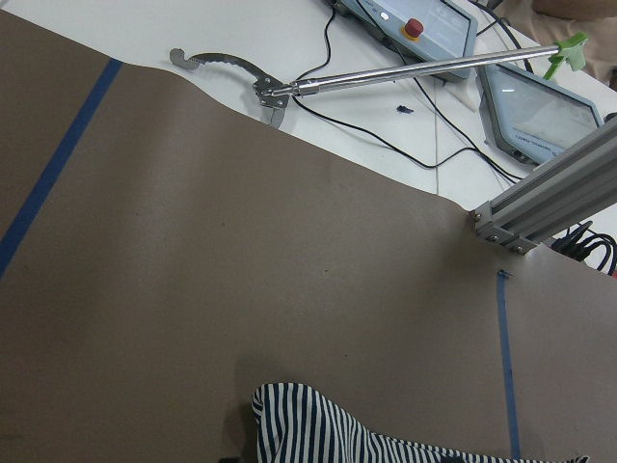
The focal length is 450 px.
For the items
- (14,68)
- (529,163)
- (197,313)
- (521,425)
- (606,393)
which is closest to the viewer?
(197,313)

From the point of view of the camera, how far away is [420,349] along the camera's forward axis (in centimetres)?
36.9

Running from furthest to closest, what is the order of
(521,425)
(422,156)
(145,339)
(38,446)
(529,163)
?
(529,163)
(422,156)
(521,425)
(145,339)
(38,446)

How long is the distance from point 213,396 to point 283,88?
394 millimetres

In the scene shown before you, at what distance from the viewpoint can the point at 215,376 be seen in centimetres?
29.1

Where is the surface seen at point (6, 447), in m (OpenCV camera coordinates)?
(-0.156, 0.110, 0.230)

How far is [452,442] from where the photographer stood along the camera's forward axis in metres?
0.342

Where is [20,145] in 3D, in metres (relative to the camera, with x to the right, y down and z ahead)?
(-0.197, -0.061, 0.305)

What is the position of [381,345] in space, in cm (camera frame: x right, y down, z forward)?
(5.7, 8.8, 35.5)

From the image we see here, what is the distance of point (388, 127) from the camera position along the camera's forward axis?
657mm

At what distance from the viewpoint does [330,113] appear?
617 millimetres

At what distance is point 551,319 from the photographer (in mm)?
453

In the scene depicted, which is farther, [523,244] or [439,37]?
[439,37]

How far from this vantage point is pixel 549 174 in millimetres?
391

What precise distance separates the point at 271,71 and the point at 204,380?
0.447 meters

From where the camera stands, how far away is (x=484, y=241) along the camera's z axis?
461 millimetres

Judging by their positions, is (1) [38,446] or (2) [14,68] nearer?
(1) [38,446]

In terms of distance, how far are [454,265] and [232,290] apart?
0.222 metres

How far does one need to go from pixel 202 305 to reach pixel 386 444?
16.2 centimetres

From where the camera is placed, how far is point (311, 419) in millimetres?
282

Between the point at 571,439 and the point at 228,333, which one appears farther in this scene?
the point at 571,439

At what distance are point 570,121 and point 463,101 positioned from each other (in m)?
0.248

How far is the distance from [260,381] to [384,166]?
0.390m
